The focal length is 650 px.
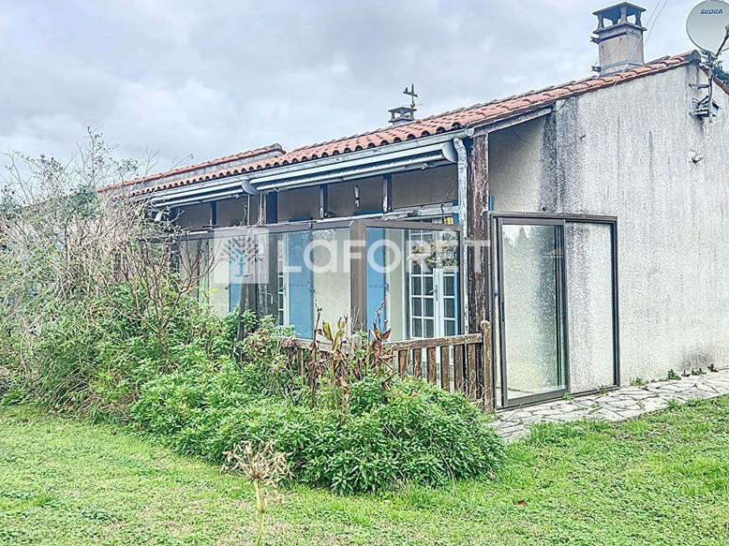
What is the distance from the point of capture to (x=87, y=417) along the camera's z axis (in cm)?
708

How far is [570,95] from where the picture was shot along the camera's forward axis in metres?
7.78

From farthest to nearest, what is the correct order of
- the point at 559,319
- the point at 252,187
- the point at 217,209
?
the point at 217,209 → the point at 252,187 → the point at 559,319

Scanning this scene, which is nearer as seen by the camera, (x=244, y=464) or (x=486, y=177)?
(x=244, y=464)

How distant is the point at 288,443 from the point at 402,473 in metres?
0.90

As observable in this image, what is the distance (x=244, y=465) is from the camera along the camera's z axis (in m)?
1.91

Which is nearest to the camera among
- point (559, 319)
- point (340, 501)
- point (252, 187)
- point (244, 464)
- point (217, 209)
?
point (244, 464)

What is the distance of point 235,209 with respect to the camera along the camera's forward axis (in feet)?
36.7

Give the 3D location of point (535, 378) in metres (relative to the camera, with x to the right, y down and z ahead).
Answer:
(2.05, 1.27, 7.82)

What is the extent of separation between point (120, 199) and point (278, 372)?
190 inches

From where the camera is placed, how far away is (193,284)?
7.65m

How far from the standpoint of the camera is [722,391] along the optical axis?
832 centimetres

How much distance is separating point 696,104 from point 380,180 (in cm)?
508

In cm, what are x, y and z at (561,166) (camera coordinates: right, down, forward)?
(241, -131, 792)

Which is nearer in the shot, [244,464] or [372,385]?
[244,464]

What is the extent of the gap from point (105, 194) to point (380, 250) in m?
5.02

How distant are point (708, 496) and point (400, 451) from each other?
7.03 feet

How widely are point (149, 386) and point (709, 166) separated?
884cm

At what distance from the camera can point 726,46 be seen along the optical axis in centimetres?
912

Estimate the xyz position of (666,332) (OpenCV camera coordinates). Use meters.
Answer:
(4.30, 0.85, 9.30)

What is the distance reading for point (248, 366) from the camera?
6543mm

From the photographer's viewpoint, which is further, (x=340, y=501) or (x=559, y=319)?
(x=559, y=319)

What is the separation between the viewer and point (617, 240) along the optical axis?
857 cm
